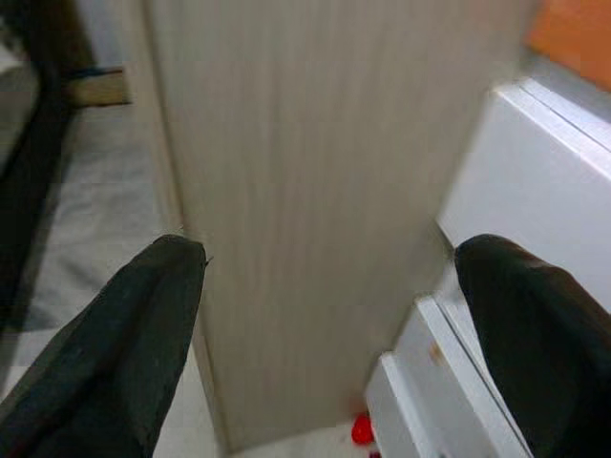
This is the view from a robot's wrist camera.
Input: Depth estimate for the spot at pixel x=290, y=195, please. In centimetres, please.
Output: About 30.0 centimetres.
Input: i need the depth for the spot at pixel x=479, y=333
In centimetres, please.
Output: About 9.3 centimetres.
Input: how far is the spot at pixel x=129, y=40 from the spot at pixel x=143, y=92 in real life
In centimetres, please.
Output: About 2.7 centimetres.
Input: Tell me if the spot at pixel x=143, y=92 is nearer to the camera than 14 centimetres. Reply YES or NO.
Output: NO.
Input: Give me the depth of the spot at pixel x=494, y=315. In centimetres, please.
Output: About 8.5 centimetres.
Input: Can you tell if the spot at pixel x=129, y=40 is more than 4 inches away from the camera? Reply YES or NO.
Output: YES.
